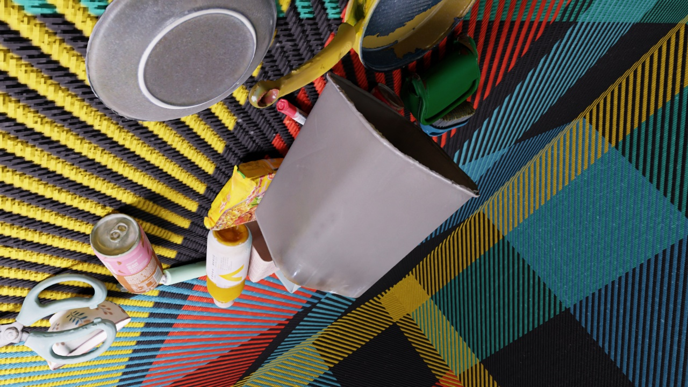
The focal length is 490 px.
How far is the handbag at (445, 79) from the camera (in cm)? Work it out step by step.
Edges: (405, 108), (476, 49)
Real size ≈ 14.7 cm
Size in the image = √((476 − 405)² + (108 − 49)²) = 92 px
Distance from the camera = focal length × real size ÷ size in the image = 490 × 14.7 ÷ 92 = 78.3 cm
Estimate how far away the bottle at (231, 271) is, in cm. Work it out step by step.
Edges: (231, 227), (227, 307)
Real size ≈ 13.4 cm
Size in the image = √((231 − 227)² + (307 − 227)²) = 80 px
Distance from the camera = focal length × real size ÷ size in the image = 490 × 13.4 ÷ 80 = 82.1 cm
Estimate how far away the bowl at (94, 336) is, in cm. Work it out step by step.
Edges: (46, 360), (128, 315)
Real size ≈ 13.0 cm
Size in the image = √((128 − 46)² + (360 − 315)²) = 94 px
Distance from the camera = focal length × real size ÷ size in the image = 490 × 13.0 ÷ 94 = 67.8 cm
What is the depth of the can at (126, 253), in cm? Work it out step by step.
Edges: (100, 219), (157, 286)
Real size ≈ 11.1 cm
Size in the image = √((157 − 100)² + (286 − 219)²) = 88 px
Distance from the camera = focal length × real size ÷ size in the image = 490 × 11.1 ÷ 88 = 61.8 cm
